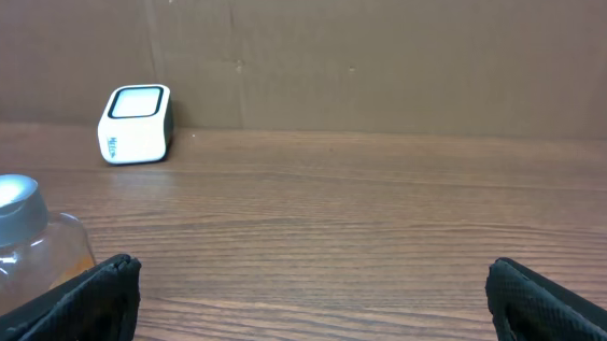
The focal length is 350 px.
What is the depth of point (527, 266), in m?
0.34
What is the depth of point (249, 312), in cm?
29.2
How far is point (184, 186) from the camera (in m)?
0.47
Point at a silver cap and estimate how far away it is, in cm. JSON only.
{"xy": [14, 213], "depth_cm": 16.5}
